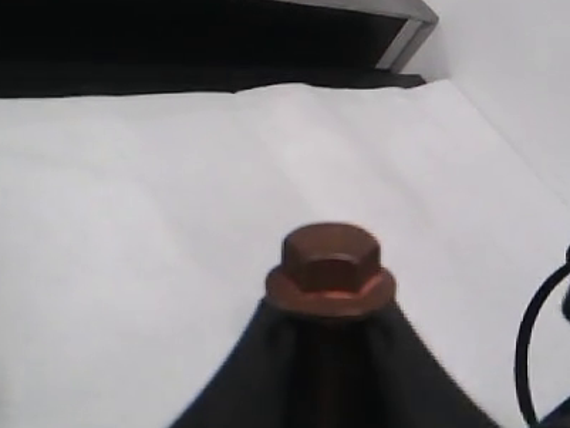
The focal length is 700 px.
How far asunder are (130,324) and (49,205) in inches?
3.14

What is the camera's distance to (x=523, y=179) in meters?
0.780

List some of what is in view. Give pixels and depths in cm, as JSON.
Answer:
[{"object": "copper hex-head bolt", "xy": [329, 269], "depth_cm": 10.0}]

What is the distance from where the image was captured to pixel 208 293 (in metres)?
0.402

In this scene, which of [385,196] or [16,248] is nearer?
[16,248]

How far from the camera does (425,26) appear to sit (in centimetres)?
82.9

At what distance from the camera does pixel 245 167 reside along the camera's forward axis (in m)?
0.504

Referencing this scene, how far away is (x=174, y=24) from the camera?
0.541 metres

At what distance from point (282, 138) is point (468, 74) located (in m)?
0.367

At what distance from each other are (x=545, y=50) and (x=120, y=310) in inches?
23.11

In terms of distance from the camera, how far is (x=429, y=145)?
704 mm

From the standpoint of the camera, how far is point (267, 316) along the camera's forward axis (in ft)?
0.350

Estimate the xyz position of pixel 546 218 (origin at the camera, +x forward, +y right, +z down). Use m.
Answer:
(0.740, 0.279, 0.005)

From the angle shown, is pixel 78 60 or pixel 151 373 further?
pixel 78 60

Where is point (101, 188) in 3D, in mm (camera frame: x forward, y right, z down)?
(412, -105, -15)

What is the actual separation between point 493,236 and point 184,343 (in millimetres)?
371

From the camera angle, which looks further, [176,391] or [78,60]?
[78,60]

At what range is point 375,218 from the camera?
1.820ft
